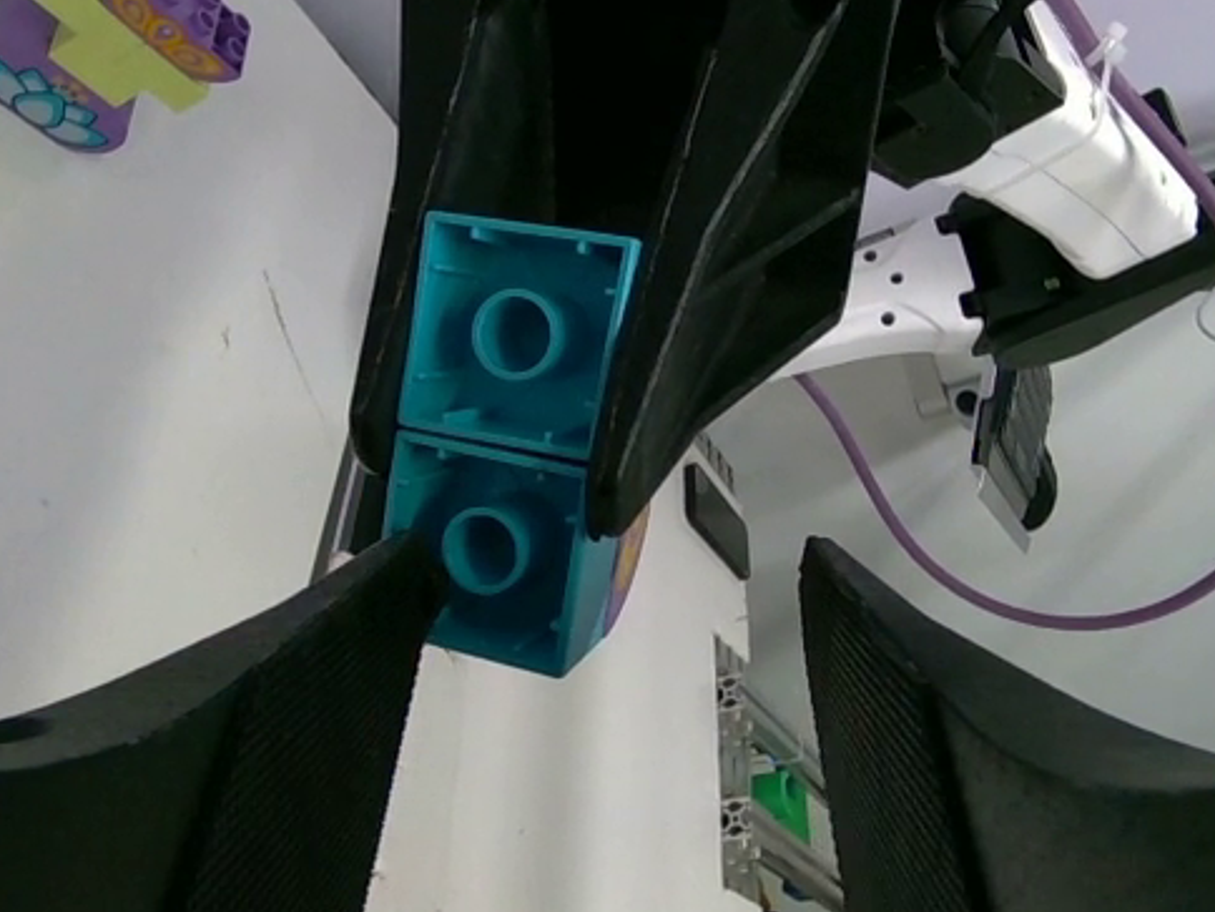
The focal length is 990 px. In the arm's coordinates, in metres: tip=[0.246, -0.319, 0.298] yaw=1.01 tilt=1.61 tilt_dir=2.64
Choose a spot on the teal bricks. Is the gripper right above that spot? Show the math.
Teal bricks: pixel (508, 453)
Where the gripper would land: (607, 550)
Offset right in the image ≈ -0.024 m
Offset up in the image ≈ 0.002 m
Image right, in the arm's axes = (cos(yaw), sin(yaw)) = (cos(1.01), sin(1.01)) = (0.532, 0.847)
Image up, in the arm's axes = (-sin(yaw), cos(yaw)) = (-0.847, 0.532)
Move = offset right × image right + offset up × image up = -0.024 × (0.532, 0.847) + 0.002 × (-0.847, 0.532) = (-0.014, -0.019) m
New position = tip + move = (0.246, -0.319) + (-0.014, -0.019) = (0.232, -0.338) m
Length of the move = √((-0.014)² + (-0.019)²) = 0.024 m
Lined up (within 0.02 m)? 0.024 ≥ 0.02, so no
